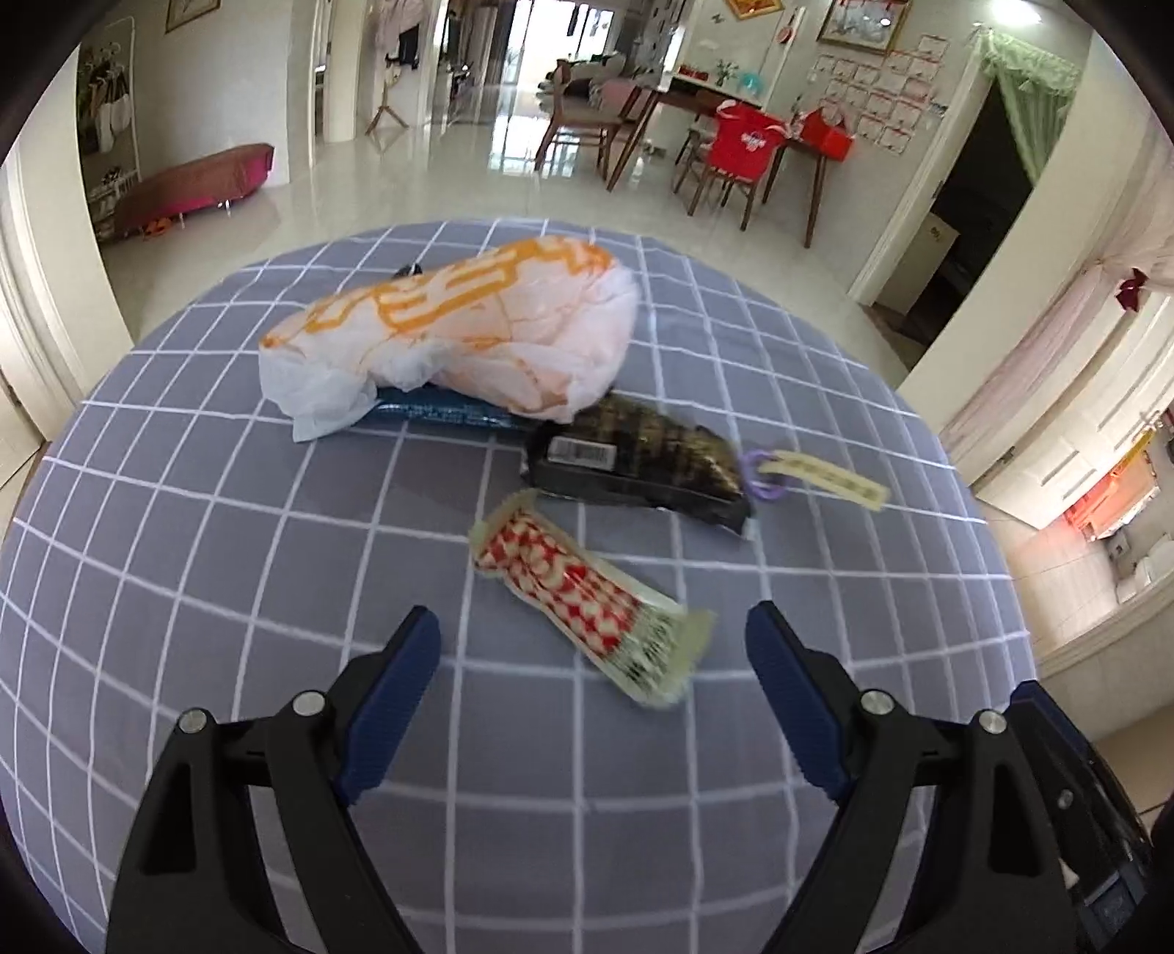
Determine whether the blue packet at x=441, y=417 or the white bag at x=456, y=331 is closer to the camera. The white bag
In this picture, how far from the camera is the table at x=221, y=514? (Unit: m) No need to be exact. 0.11 metres
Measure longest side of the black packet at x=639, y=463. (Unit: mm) 77 millimetres
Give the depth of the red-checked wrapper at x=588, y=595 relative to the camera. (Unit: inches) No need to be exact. 5 inches
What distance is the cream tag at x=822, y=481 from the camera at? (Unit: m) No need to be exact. 0.17 metres
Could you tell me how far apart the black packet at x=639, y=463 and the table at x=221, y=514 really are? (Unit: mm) 143 millimetres
